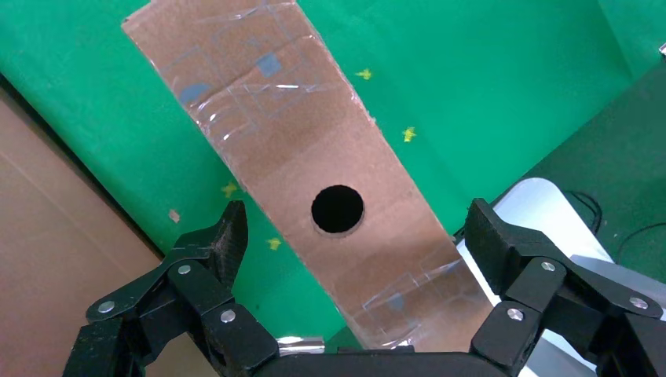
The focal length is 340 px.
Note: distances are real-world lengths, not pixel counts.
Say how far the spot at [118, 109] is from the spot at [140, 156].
Approximately 4.6 centimeters.

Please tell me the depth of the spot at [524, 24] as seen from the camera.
It's 40.2 centimeters away.

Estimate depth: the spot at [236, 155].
Its depth is about 12.8 centimeters.

